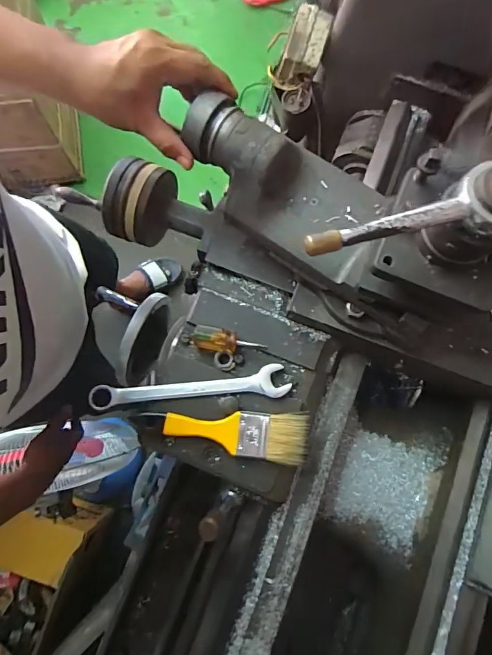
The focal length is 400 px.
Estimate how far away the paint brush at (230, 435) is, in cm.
44.3
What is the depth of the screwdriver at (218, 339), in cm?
46.5
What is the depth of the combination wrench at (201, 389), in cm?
45.9
